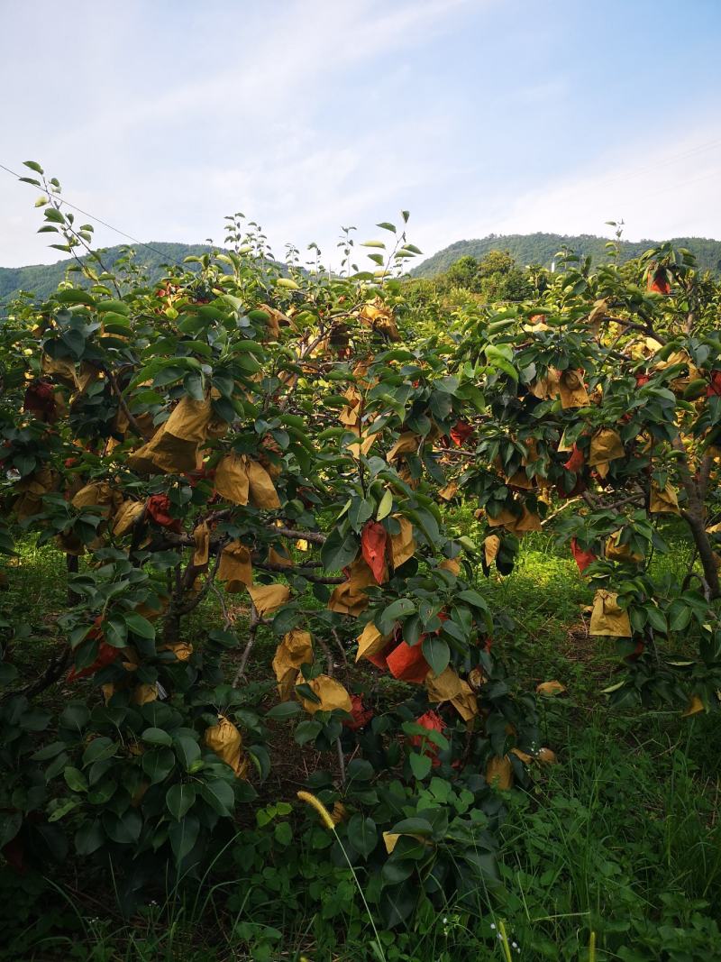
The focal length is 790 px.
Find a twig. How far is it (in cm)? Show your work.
Pixel: (248, 645)
Edges: (236, 687), (257, 609)
Size in the image = √((257 − 236)² + (687 − 609)²) = 81 px
Physical size ≈ 19.1 cm
Depth = focal length × physical size / size in the image = 790 × 19.1 / 81 = 186.3 cm
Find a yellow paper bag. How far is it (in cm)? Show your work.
Pixel: (176, 440)
Edges: (146, 471), (210, 397)
Size in the image = √((210 − 146)² + (471 − 397)²) = 98 px
Physical size ≈ 18.5 cm
Depth = focal length × physical size / size in the image = 790 × 18.5 / 98 = 149.1 cm
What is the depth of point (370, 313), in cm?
235.6
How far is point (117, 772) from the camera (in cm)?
153.0
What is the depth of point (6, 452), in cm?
185.9
